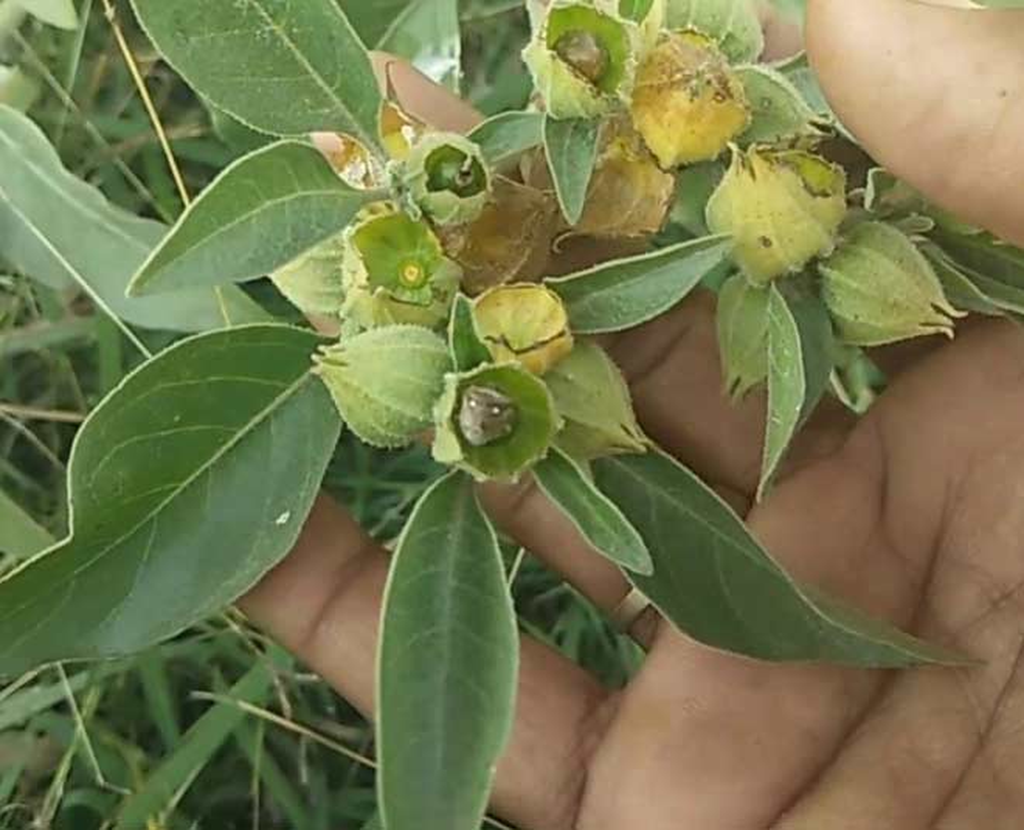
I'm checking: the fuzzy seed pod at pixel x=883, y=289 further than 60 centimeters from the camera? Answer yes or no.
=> no
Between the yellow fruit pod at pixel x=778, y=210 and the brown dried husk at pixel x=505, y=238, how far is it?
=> Straight line: 3.5 centimeters.
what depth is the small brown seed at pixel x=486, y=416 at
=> About 36.3 centimeters.
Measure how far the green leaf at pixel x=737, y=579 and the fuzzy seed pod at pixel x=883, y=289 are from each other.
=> 4.3 centimeters
